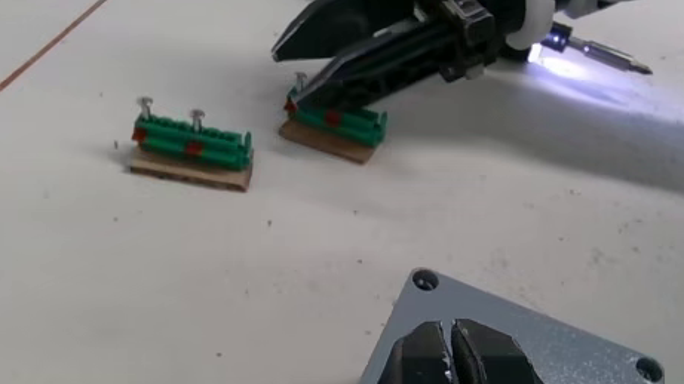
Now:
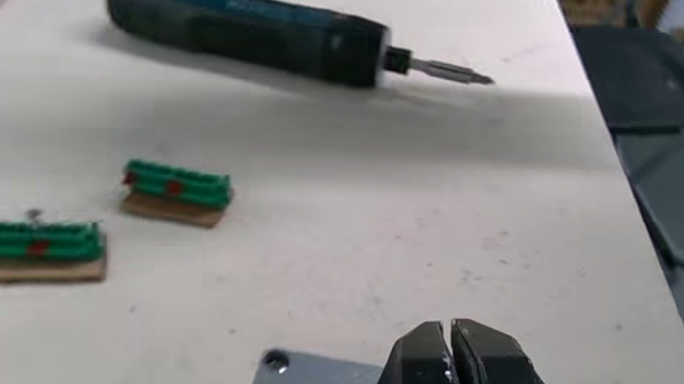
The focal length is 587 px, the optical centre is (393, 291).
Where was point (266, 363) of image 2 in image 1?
[413, 281]
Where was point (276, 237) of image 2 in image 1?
[414, 184]
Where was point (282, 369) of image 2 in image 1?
[429, 289]
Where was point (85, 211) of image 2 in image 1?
[244, 126]
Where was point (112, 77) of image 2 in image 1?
[276, 12]
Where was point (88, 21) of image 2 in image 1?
out of view
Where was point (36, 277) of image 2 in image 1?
[188, 176]
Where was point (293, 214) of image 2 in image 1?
[433, 165]
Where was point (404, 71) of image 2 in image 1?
[560, 49]
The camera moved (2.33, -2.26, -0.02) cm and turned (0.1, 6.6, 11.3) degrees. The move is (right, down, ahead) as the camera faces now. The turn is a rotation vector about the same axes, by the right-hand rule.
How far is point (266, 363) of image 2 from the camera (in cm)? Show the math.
Match in image 1: (413, 281)
Lens distortion: small
Without the rotation = (413, 281) rotated by (-0.1, -6.6, -11.3) degrees = (343, 285)
Disparity in y = 285 − 363 = -78 px
Pixels from centre = 285 − 291 = -6 px
Depth = (focal length × move down − pixels from centre × move ahead) ÷ disparity = (587 × (-2.26) − (-6) × (-0.02)) ÷ (-78) = (-1326.62 − 0.12) ÷ (-78) = -1326.74 ÷ (-78) = 17.0 cm
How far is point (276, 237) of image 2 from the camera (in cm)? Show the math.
Match in image 1: (414, 184)
Lens distortion: small
Without the rotation = (414, 184) rotated by (-0.1, -6.6, -11.3) degrees = (325, 189)
Disparity in x = 325 − 276 = 49 px
Pixels from centre = 325 − 393 = -68 px
Depth = (focal length × move right − pixels from centre × move ahead) ÷ disparity = (587 × 2.33 − (-68) × (-0.02)) ÷ 49 = (1367.71 − 1.36) ÷ 49 = 1366.35 ÷ 49 = 27.9 cm
